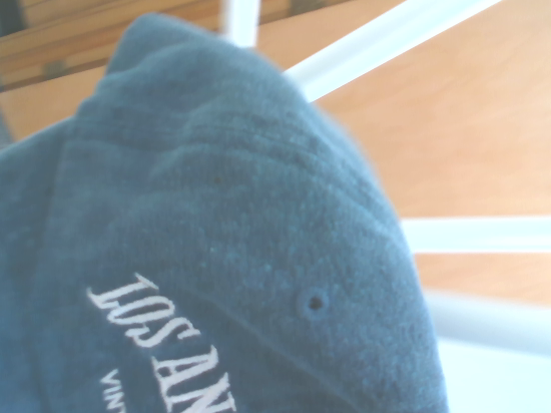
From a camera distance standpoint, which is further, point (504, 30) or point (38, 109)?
point (38, 109)

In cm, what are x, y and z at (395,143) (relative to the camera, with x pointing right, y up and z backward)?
(25.1, 13.1, -127.1)

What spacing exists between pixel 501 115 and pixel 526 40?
14.3 cm

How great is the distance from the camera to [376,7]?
122.2 centimetres

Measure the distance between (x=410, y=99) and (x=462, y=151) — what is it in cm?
14.8

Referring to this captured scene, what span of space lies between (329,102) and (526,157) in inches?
16.03

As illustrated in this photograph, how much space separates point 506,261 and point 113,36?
3.819 ft

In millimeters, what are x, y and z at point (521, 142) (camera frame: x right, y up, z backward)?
(471, 122, -1170)

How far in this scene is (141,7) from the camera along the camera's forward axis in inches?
63.97

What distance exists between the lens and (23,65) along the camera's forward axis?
181.7 centimetres

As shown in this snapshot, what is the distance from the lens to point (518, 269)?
1.281 m

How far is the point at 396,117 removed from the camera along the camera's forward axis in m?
1.251

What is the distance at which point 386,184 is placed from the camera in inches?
51.59

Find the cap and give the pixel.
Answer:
(222, 280)

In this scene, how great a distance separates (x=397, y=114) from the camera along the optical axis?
4.097 ft

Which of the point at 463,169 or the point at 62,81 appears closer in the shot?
the point at 463,169

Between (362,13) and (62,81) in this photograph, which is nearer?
(362,13)

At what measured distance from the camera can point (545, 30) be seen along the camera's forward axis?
108.7 centimetres
